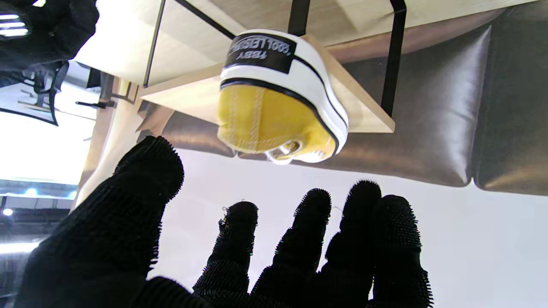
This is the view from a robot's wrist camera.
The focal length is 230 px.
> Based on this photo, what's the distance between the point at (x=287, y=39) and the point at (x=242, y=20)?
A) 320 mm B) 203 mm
A
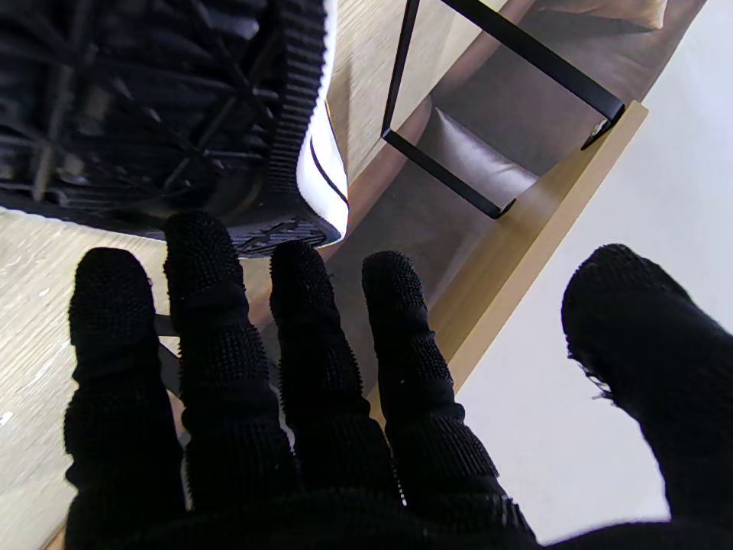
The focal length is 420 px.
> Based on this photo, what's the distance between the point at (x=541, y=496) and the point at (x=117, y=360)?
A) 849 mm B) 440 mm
B
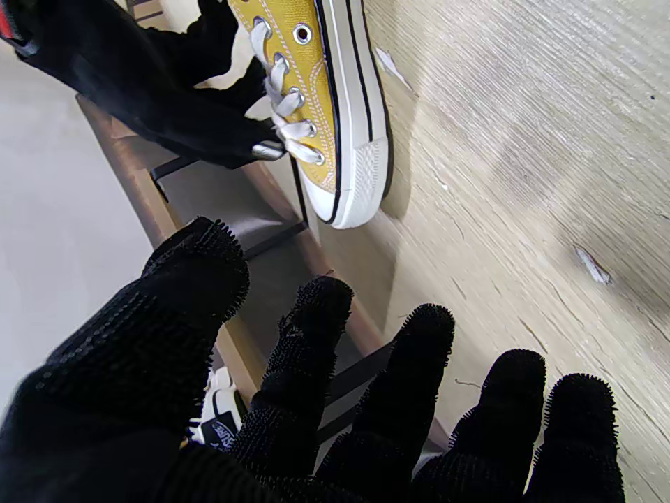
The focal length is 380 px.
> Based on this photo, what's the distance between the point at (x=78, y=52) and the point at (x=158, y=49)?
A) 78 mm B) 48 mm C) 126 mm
B
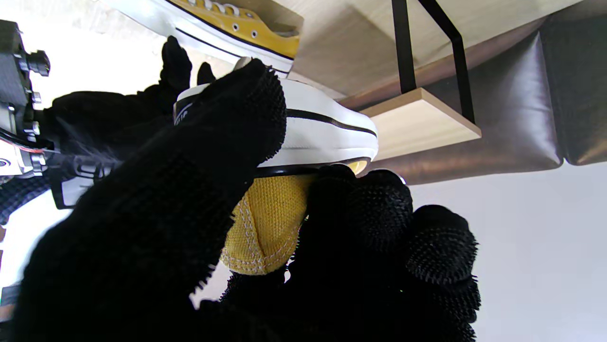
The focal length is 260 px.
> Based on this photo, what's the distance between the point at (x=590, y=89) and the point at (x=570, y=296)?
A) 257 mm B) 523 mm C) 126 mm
A
